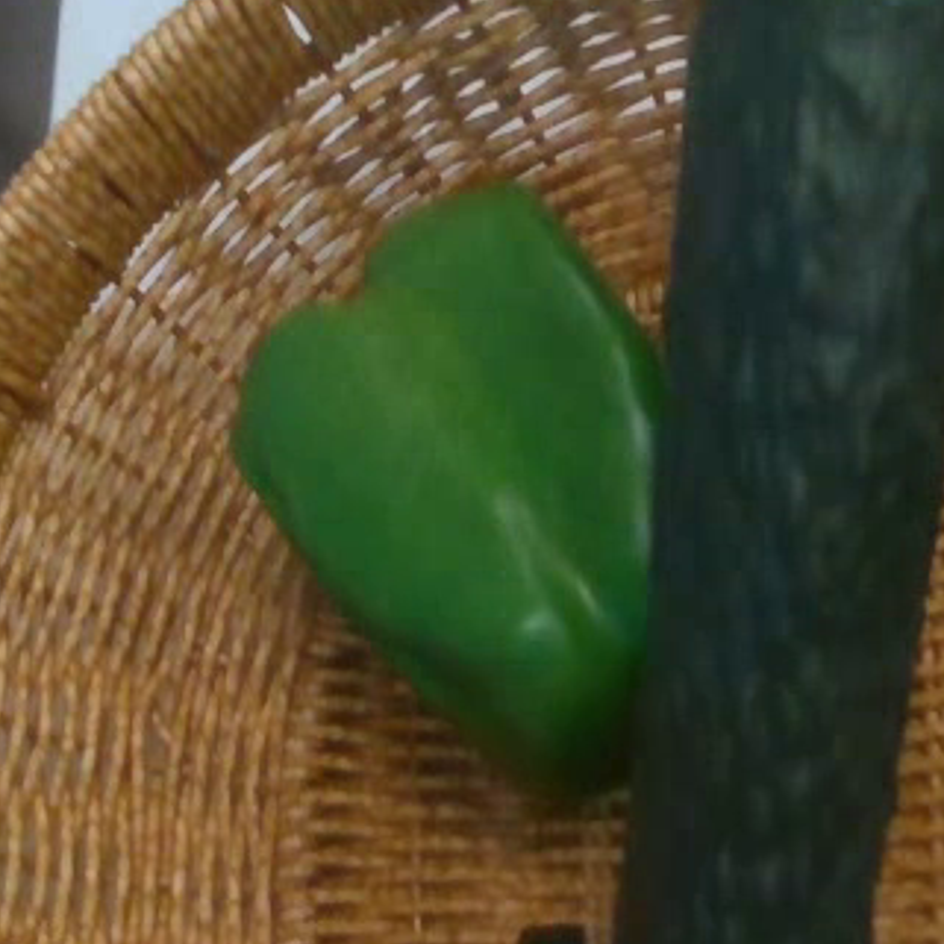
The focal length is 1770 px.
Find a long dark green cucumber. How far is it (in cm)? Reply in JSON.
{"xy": [839, 92], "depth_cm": 20.5}
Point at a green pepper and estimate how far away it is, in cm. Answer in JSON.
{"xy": [448, 427], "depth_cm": 25.3}
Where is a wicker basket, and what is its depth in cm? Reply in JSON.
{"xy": [139, 877], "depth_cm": 31.3}
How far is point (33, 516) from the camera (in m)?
0.304
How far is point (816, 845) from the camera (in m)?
0.216
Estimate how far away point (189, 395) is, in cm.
31.8
